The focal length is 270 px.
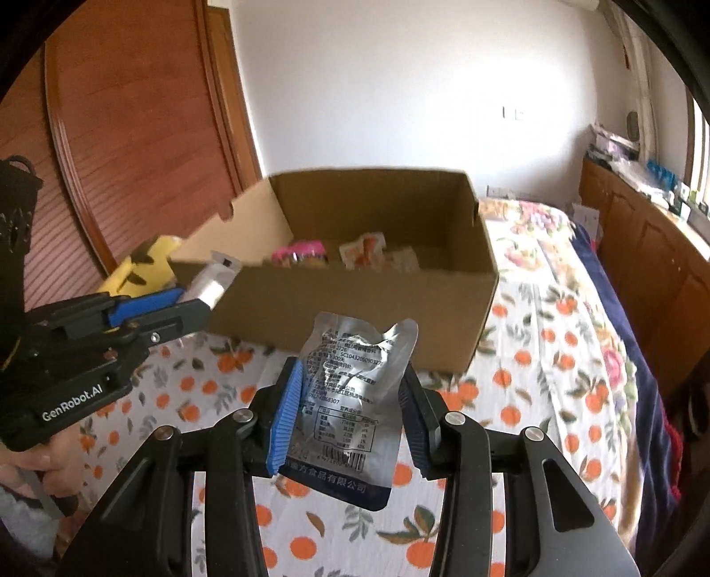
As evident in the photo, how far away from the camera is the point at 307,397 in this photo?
0.345ft

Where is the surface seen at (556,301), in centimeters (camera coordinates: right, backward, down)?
(27.5, -28.4, 1.0)

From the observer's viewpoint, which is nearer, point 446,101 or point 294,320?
point 294,320

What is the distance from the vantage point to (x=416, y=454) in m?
0.07

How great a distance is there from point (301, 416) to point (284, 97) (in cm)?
219.0

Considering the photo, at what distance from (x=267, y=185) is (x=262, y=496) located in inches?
16.13

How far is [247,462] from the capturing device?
6.1cm

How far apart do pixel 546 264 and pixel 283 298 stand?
0.88 meters

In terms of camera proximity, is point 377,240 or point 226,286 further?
point 377,240

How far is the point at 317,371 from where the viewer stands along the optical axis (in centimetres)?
11.0

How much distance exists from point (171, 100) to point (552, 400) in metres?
1.22

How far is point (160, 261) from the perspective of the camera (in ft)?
1.82

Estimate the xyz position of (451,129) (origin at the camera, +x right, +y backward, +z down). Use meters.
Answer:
(0.688, -1.493, -1.101)

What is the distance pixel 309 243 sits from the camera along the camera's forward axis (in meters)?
0.39

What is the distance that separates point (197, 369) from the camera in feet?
0.92

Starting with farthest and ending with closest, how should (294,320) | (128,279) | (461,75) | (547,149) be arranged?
(547,149), (461,75), (128,279), (294,320)

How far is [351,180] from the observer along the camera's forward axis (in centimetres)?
37.1
